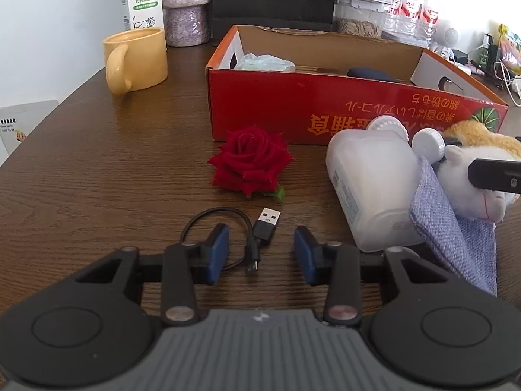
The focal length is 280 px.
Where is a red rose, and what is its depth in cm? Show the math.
Position in the image: (250, 161)
Opposite edges: (240, 190), (260, 129)
Size in the image = √((260 − 240)² + (190 − 129)²) = 64 px
Physical size ≈ 4.6 cm
Depth = focal length × physical size ÷ size in the image = 280 × 4.6 ÷ 64 = 20.1 cm
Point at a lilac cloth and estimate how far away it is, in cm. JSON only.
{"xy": [436, 223], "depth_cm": 11.3}
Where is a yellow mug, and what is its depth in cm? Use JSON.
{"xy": [134, 53], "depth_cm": 32.3}
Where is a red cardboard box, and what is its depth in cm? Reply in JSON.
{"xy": [314, 102], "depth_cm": 22.6}
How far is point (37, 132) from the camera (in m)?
0.272
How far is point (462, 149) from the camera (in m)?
0.160
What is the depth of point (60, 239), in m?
0.157
